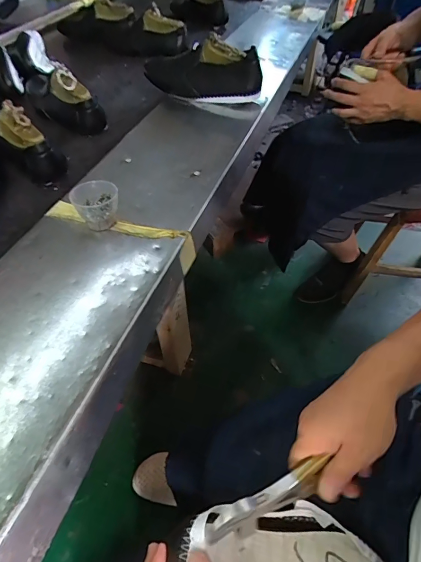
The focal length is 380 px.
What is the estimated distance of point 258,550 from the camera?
1.160 feet

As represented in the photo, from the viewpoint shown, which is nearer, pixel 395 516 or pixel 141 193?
pixel 395 516

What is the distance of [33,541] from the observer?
1.047ft

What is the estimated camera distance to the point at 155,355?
108.5 centimetres

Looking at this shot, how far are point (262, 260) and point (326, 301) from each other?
291 mm

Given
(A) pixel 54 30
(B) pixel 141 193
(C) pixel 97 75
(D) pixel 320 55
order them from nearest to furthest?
(B) pixel 141 193, (C) pixel 97 75, (A) pixel 54 30, (D) pixel 320 55

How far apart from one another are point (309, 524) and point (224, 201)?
113.1 cm

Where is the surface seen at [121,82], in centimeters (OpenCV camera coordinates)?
(-23.1, -51.5, 98.4)

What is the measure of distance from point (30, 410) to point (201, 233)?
112.4 cm

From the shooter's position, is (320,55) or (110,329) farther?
(320,55)

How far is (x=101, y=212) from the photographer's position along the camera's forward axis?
1.736ft

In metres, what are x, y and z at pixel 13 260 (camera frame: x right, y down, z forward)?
(-0.265, -0.027, 0.510)

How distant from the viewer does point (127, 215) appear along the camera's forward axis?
1.908ft

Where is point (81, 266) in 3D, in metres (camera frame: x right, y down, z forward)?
(-0.170, -0.020, 0.499)

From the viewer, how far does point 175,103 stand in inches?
33.11

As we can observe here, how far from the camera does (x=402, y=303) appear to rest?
130.6cm

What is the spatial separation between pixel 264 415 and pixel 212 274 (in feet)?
2.907

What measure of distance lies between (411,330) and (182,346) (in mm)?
816

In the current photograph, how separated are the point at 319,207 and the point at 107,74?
675 millimetres

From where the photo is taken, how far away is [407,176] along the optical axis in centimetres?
88.9

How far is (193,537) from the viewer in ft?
1.113

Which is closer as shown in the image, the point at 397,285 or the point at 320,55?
the point at 397,285

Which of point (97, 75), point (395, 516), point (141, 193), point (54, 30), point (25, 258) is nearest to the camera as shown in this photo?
point (395, 516)
